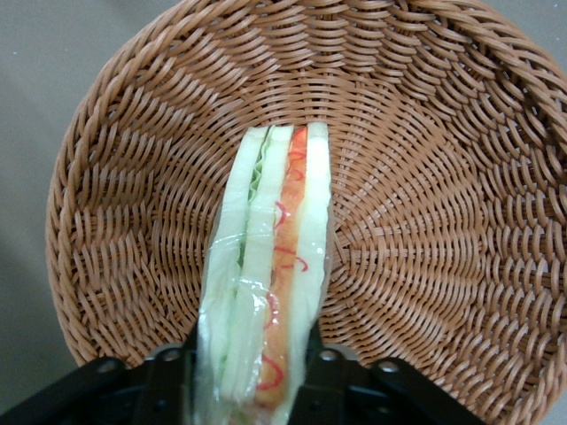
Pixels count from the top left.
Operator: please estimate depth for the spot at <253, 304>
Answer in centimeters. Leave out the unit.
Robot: 13.0
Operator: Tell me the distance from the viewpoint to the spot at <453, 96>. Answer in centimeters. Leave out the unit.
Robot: 19.0
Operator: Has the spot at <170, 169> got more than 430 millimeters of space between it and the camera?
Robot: no
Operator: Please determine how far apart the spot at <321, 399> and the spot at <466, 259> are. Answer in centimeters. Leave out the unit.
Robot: 16.4
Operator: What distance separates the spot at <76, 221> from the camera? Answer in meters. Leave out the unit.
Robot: 0.188
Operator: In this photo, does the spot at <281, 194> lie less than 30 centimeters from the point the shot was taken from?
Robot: yes
